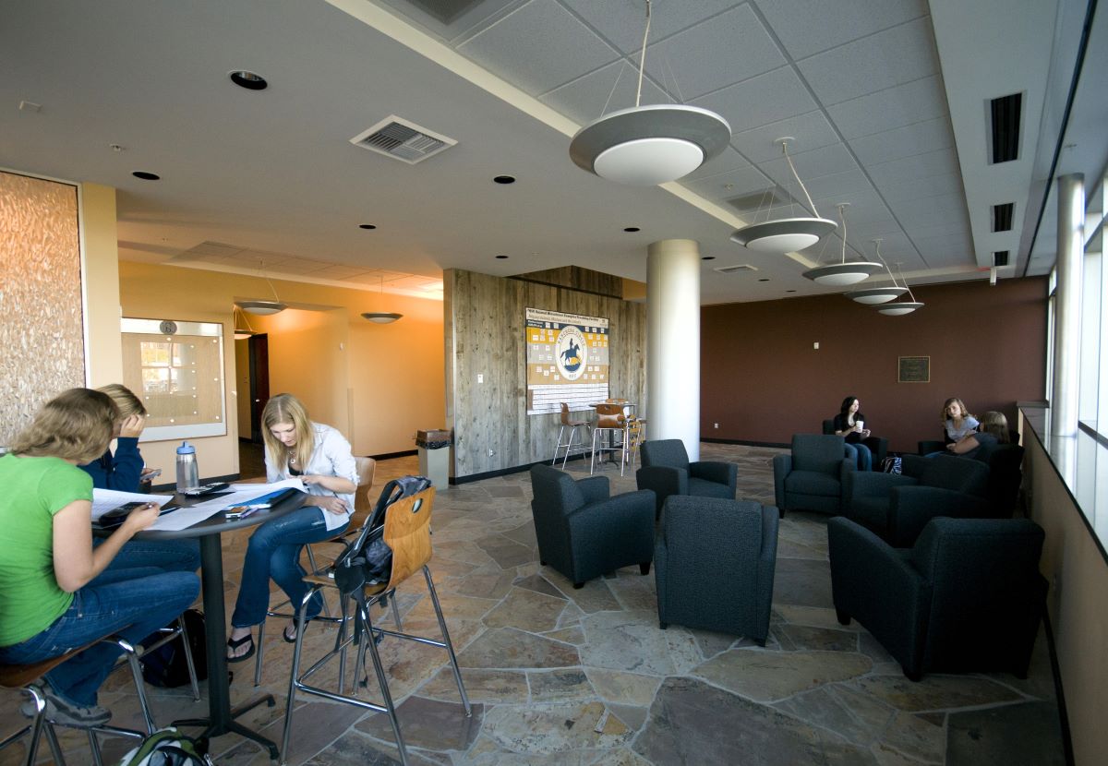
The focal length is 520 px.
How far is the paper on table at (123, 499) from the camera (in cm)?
216.0
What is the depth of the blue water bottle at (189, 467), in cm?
247.3
